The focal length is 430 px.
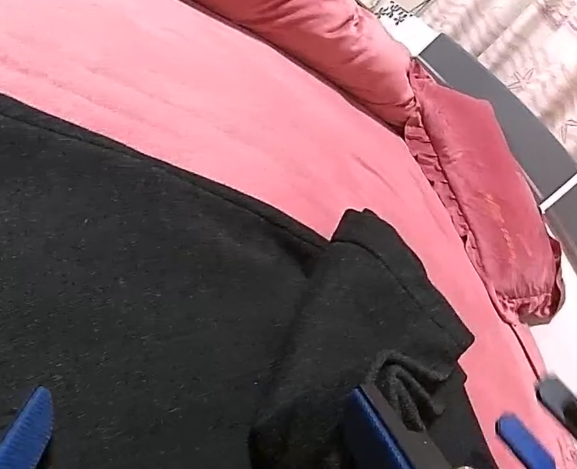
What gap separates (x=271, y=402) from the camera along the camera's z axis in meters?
0.19

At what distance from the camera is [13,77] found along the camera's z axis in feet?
0.70

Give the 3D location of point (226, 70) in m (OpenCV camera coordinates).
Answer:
(-0.069, -0.206, 0.501)

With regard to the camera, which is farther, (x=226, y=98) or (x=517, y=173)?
(x=517, y=173)

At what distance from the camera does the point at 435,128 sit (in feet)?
3.91

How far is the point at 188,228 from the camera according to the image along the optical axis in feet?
0.76

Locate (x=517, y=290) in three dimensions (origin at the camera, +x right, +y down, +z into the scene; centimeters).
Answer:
(61.9, 13.4, 100.4)

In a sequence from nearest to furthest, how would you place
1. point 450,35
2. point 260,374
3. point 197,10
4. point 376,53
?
point 260,374
point 197,10
point 376,53
point 450,35

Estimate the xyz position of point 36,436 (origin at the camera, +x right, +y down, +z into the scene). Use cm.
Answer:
(-6.3, 5.2, 8.6)

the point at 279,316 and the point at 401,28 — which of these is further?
the point at 401,28

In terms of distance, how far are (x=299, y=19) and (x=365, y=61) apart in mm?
234

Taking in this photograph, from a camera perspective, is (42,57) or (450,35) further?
(450,35)

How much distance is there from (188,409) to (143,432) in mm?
25

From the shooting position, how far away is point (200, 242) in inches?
9.10

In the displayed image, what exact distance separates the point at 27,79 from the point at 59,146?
7.4 cm

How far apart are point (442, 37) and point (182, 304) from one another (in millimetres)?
1926

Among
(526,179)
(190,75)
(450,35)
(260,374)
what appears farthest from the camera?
(450,35)

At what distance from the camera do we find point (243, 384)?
19.0cm

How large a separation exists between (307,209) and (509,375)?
540 millimetres

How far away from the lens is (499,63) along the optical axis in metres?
1.51

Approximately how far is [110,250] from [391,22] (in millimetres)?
2197

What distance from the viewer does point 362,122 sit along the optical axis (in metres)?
0.93

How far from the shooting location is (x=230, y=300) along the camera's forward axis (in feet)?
0.72
